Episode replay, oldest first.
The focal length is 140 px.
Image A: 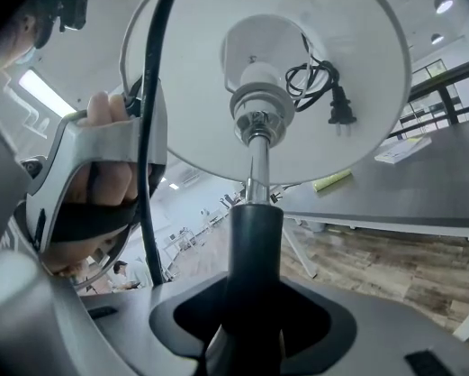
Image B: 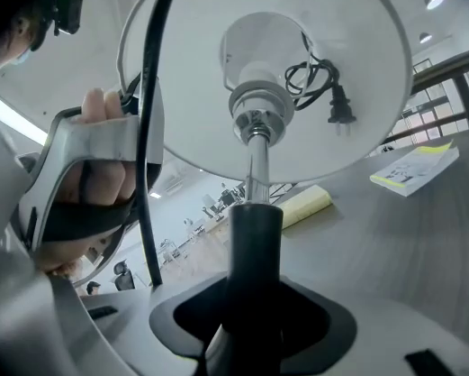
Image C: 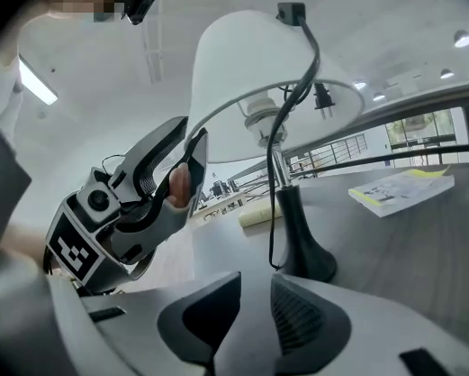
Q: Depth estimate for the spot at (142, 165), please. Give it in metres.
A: 0.125 m
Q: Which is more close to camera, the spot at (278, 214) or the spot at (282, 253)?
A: the spot at (282, 253)
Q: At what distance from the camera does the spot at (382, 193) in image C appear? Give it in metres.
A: 0.209 m
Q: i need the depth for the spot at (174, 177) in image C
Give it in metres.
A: 0.100 m
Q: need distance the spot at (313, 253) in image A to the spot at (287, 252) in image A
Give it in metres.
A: 0.382 m
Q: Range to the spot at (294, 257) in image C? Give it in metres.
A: 0.159 m
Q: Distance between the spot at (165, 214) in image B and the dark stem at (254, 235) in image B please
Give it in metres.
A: 5.692 m
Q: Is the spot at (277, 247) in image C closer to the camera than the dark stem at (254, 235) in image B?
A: no
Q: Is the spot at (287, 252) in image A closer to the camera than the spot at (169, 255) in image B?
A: yes
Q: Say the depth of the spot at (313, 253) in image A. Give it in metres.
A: 1.145 m
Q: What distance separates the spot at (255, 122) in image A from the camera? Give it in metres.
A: 0.105 m
